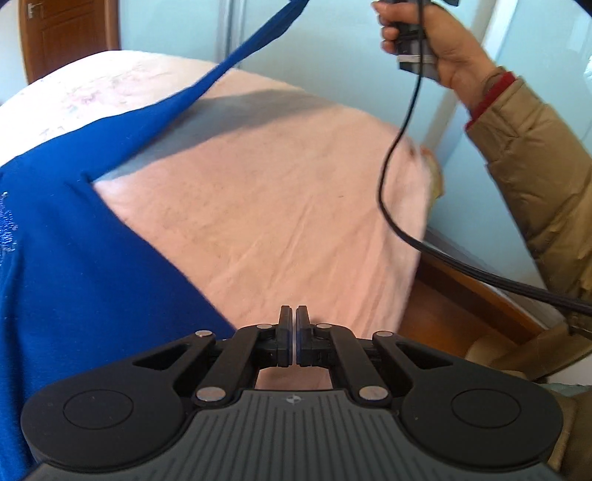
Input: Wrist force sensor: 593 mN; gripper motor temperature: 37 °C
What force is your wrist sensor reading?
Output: 593 mN
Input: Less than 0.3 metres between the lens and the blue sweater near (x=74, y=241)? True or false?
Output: true
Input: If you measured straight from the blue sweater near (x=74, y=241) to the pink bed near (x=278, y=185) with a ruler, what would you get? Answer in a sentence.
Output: The blue sweater near (x=74, y=241) and the pink bed near (x=278, y=185) sit about 0.194 metres from each other.
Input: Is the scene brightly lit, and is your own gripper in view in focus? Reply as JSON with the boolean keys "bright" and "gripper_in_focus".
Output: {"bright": true, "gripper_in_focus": true}
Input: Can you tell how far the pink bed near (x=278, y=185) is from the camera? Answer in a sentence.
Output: The z-distance from the camera to the pink bed near (x=278, y=185) is 0.258 metres.
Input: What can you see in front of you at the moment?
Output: I see a blue garment spread on a light pink bed with its sleeve pulled upward, while a person in a tan jacket holds a dark device with a black cable on the right.
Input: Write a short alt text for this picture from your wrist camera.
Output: A blue garment lies on a pink-covered bed with one sleeve lifted, in front of a dark gripper.
